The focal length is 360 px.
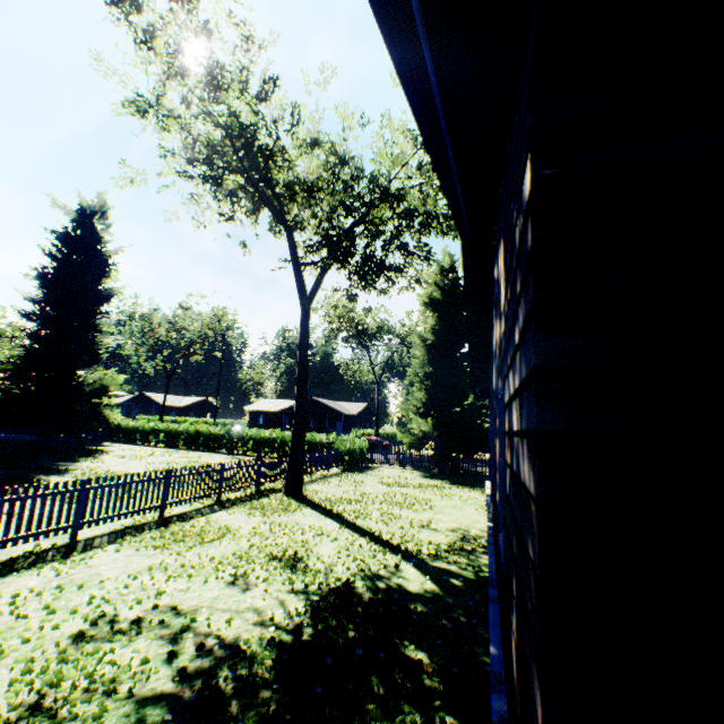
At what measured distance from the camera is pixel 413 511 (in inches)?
527

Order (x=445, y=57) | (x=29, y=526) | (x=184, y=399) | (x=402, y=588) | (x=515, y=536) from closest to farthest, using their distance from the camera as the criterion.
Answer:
(x=445, y=57) → (x=515, y=536) → (x=402, y=588) → (x=29, y=526) → (x=184, y=399)

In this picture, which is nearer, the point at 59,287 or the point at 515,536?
the point at 515,536

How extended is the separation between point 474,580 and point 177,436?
104 ft

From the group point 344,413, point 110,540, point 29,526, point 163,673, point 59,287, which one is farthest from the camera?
point 344,413

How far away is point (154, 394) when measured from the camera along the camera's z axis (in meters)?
72.5

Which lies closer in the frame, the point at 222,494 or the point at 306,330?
the point at 222,494

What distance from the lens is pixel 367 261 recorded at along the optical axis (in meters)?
14.8

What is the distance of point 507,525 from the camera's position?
272 centimetres

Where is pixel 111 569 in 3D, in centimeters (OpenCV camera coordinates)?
(-490, 406, 708)

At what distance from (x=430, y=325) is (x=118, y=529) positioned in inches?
838

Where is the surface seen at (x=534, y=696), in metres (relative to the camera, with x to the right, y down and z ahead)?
(0.61, 1.18, 1.27)

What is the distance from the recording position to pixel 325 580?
7145 mm

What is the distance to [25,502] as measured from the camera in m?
7.69

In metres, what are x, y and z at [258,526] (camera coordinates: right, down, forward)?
(-2.99, 4.75, 10.45)

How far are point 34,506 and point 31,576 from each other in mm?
1805

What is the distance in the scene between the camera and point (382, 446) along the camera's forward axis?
39594mm

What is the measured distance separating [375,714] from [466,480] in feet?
66.2

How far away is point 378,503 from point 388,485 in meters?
4.43

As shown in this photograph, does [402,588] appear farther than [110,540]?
No

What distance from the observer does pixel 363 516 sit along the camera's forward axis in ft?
39.7

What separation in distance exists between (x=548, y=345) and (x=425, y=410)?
24905 mm

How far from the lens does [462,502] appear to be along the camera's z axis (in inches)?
613
